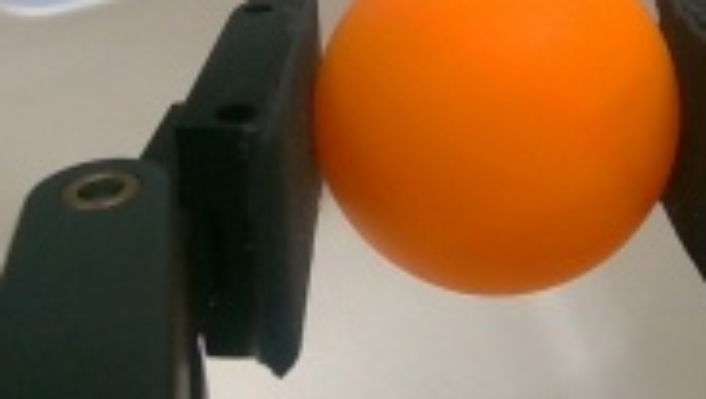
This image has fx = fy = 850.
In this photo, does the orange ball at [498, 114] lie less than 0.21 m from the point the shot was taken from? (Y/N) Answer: Y
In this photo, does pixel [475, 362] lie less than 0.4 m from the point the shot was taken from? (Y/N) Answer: Y
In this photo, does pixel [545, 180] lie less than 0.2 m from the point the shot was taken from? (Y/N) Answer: Y
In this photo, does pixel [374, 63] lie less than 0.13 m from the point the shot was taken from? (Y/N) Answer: Y
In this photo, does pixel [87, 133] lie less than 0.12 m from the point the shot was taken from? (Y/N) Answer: N
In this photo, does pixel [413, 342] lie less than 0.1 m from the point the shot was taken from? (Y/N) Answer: N
